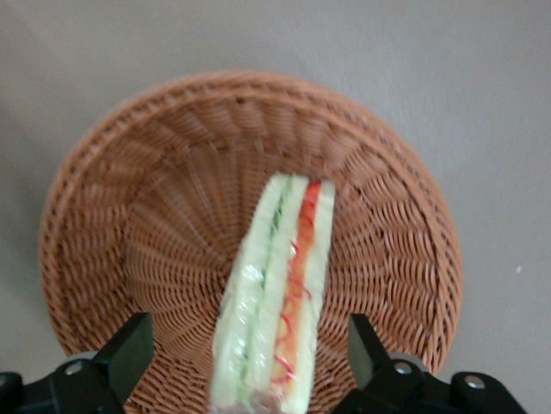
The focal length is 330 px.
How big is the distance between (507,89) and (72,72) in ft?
1.047

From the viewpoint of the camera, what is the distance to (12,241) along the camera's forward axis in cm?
30.3

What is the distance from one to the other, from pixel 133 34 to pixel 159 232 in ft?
0.493

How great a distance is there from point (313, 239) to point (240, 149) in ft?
0.288

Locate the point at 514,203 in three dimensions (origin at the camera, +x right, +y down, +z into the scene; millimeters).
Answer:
(175, -6, 246)

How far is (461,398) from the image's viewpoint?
0.090m

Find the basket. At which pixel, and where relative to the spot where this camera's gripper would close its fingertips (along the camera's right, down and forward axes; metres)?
[103,199], offset (-0.116, -0.061, 0.082)

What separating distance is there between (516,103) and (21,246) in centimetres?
42.0

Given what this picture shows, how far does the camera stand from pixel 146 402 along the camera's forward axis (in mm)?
271

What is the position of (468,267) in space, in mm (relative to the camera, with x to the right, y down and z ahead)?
(150, 44, 262)

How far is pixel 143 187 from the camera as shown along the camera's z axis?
25.9 cm

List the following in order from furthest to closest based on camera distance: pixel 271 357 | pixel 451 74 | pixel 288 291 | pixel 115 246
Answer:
1. pixel 115 246
2. pixel 451 74
3. pixel 288 291
4. pixel 271 357

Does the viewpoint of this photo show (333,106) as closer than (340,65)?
Yes

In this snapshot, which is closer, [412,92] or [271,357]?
[271,357]

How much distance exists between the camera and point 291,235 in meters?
0.207

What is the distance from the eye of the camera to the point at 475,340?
27.7 cm

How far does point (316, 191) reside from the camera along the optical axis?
0.753 ft

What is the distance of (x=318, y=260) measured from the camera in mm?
202
